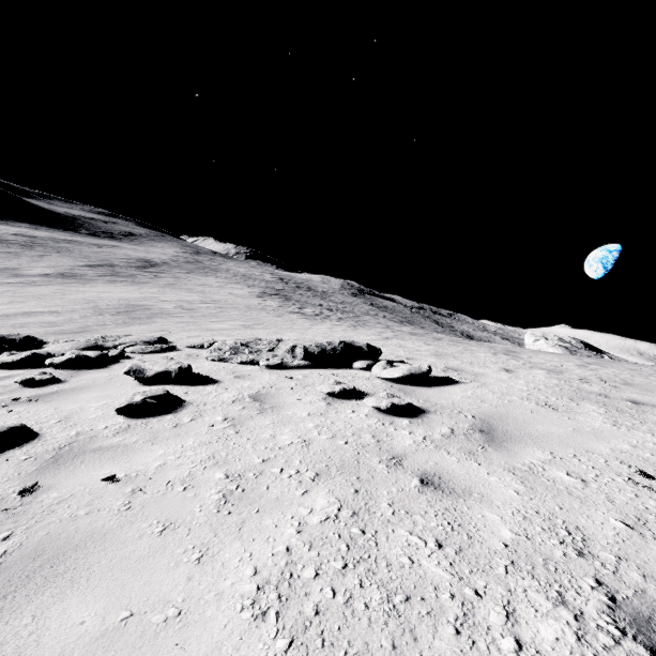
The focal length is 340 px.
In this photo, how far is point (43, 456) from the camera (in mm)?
3046

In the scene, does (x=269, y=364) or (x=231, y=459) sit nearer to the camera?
(x=231, y=459)

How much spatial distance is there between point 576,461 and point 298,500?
242cm

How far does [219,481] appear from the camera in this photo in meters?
2.60

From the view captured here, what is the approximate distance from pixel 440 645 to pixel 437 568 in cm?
40

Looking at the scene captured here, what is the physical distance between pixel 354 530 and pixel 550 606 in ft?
3.20

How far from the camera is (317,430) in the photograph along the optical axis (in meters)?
3.56

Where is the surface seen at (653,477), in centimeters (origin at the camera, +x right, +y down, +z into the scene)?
(256, 118, 271)

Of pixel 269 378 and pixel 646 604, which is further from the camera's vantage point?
pixel 269 378

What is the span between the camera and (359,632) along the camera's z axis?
1.41m

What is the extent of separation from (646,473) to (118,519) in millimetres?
3965

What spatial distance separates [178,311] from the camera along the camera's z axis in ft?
66.8

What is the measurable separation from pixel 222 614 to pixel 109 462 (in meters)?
2.01

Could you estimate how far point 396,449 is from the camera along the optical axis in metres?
3.12

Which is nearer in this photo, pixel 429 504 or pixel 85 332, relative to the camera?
pixel 429 504

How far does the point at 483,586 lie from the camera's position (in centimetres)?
161

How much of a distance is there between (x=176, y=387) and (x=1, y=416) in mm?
1992

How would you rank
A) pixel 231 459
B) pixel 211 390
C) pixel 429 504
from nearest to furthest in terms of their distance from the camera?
1. pixel 429 504
2. pixel 231 459
3. pixel 211 390

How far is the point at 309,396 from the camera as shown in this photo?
4.84 metres

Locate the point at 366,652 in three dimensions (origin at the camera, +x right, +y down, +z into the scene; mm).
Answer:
(152, 1284, 1334)

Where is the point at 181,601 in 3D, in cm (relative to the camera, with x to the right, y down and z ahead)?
(-68, 128, 157)

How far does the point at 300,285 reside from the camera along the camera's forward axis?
76.3 meters

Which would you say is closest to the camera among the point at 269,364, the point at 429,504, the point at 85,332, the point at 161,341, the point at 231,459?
the point at 429,504
